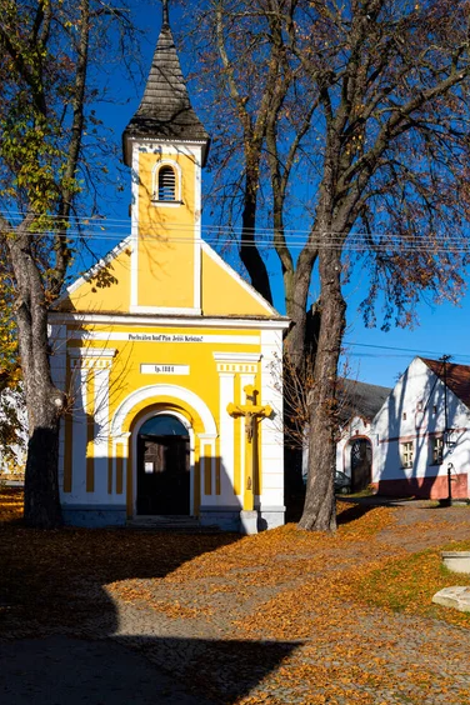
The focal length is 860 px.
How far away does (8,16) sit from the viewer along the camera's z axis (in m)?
18.8

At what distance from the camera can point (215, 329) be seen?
2208 centimetres

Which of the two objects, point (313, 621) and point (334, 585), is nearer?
point (313, 621)

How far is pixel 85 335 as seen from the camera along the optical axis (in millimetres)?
21557

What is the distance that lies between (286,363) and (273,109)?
7.73m

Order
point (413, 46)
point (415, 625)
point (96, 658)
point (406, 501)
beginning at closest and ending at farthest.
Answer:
point (96, 658) → point (415, 625) → point (413, 46) → point (406, 501)

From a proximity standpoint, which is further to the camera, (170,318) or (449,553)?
(170,318)

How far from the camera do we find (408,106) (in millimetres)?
21079

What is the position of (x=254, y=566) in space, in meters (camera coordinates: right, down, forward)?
(0.35, 3.88, 15.49)

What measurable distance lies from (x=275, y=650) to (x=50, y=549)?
27.3 feet

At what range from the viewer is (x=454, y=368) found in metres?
35.3

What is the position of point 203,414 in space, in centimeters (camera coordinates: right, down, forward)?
(-81, 158, 2185)

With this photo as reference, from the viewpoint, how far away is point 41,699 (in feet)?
23.1

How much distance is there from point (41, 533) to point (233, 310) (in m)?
7.51

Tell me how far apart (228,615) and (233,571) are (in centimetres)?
370

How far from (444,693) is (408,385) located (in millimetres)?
29703

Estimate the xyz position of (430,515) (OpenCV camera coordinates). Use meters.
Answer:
(4.91, 4.09, 21.50)

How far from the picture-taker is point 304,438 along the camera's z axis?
2198 cm

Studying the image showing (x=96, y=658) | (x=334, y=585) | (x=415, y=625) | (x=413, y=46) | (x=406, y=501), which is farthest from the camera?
(x=406, y=501)

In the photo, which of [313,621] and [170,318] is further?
[170,318]

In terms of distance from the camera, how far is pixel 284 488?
2280cm

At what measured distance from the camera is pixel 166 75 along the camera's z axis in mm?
24557

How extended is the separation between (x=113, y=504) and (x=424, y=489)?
16856mm
